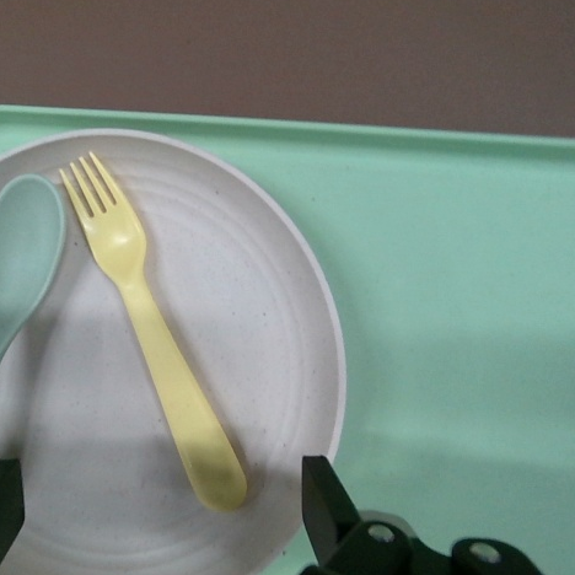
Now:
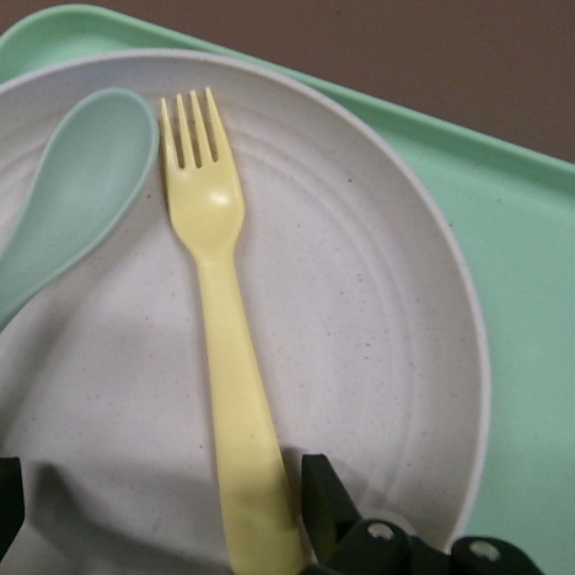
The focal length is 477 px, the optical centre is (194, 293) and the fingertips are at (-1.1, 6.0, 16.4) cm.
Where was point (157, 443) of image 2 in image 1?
[128, 425]
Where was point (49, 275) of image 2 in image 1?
[15, 329]
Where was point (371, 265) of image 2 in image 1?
[252, 253]
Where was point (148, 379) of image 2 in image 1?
[109, 381]
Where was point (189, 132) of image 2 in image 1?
[88, 187]
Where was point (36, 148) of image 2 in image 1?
out of view
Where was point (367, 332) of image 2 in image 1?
[262, 304]
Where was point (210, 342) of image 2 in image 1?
[144, 344]
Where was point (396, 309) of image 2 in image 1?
[277, 282]
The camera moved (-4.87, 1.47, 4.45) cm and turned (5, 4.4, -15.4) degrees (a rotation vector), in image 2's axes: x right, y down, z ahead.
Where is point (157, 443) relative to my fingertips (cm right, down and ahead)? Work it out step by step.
Match in image 1: (128, 425)
Lens distortion: small
Without the rotation = (128, 425) rotated by (-5, -4.4, 15.4) degrees = (48, 445)
Shift in x = 48 - 157 = -109 px
Pixels from centre = 48 - 194 = -146 px
Depth = (focal length × move right - pixels from centre × move ahead) / shift = (477 × (-4.87) - (-146) × 4.45) / (-109) = (-2322.99 - (-649.7)) / (-109) = -1673.29 / (-109) = 15.4 cm
Right of the camera = (x - centre x) × depth / focal length = (157 - 194) × 15.4 / 477 = -1.2 cm
Down from the camera = (y - centre y) × depth / focal length = (443 - 293) × 15.4 / 477 = 4.8 cm
Offset = (right, down, depth) - fingertips = (-1.2, 4.8, 15.4) - (-1.1, 6.0, 16.4) = (-0.1, -1.2, -1.0) cm
Would the fingertips close on that exact spot? maybe
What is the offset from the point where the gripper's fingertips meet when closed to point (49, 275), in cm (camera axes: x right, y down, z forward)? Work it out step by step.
Match in image 1: (15, 329)
Lens distortion: small
Without the rotation = (15, 329) rotated by (-5, -4.4, 15.4) degrees = (-38, 317)
Shift in x = -38 - 49 = -87 px
Pixels from centre = -38 - 194 = -232 px
Depth = (focal length × move right - pixels from centre × move ahead) / shift = (477 × (-4.87) - (-232) × 4.45) / (-87) = (-2322.99 - (-1032.4)) / (-87) = -1290.59 / (-87) = 14.8 cm
Right of the camera = (x - centre x) × depth / focal length = (49 - 194) × 14.8 / 477 = -4.5 cm
Down from the camera = (y - centre y) × depth / focal length = (275 - 293) × 14.8 / 477 = -0.6 cm
Offset = (right, down, depth) - fingertips = (-4.5, -0.6, 14.8) - (-1.1, 6.0, 16.4) = (-3.4, -6.6, -1.6) cm
Would the fingertips close on that exact spot? no
